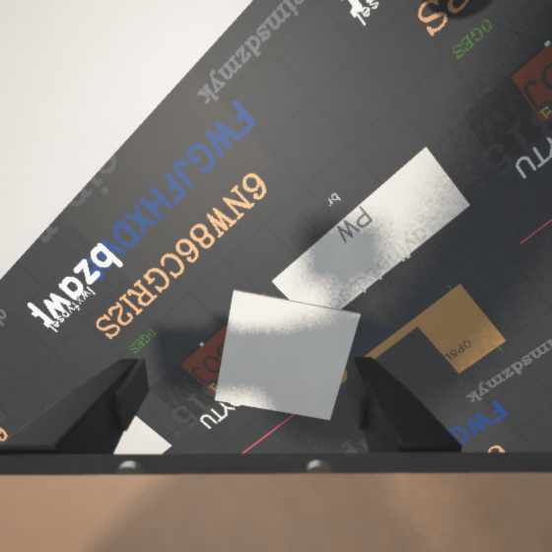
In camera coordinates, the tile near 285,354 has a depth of twenty-one centimetres.
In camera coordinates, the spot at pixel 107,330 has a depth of twenty-one centimetres.
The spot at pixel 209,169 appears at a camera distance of eighteen centimetres.
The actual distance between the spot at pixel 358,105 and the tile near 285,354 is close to fourteen centimetres.
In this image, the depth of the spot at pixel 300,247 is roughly nineteen centimetres.
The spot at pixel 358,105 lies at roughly seventeen centimetres from the camera.
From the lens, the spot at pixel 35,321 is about twenty-one centimetres away.
